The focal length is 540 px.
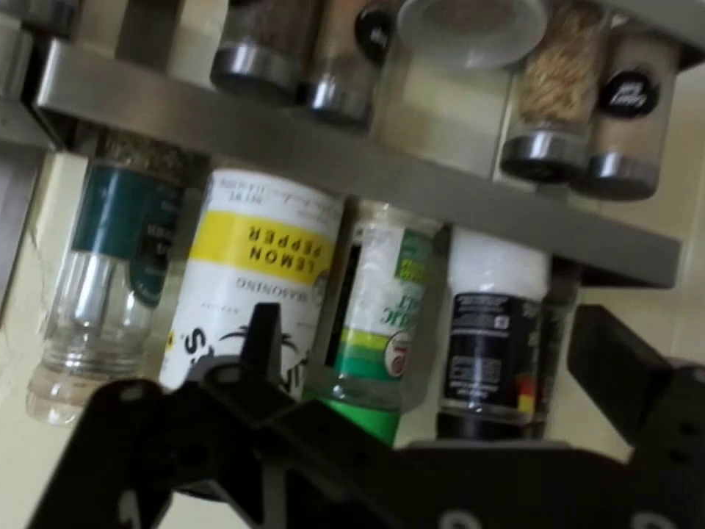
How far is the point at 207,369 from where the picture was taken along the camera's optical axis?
0.12m

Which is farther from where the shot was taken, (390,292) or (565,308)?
(565,308)

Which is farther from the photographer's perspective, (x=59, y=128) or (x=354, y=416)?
(x=354, y=416)

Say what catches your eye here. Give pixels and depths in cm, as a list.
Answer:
- teal-labelled bottle [121, 220]: 23.4 cm
- large jar [262, 246]: 22.3 cm
- green-capped bottle [386, 316]: 26.8 cm

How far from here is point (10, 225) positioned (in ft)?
0.83

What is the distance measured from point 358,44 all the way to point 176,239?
0.413 ft

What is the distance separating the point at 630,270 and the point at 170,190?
0.22m

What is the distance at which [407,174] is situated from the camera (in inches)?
9.40

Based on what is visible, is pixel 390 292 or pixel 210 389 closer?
pixel 210 389

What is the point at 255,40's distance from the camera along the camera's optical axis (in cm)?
22.7

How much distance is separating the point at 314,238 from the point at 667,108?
19.7 centimetres

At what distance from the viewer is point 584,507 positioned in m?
0.08

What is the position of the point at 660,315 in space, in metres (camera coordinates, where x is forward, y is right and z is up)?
(0.381, 0.209, -0.035)

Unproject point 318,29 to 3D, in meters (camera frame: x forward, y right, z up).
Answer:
(0.245, -0.016, 0.107)

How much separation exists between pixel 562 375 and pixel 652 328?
82 mm

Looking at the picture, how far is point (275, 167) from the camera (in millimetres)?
218

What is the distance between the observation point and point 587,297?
0.36m

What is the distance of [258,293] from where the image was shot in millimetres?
222
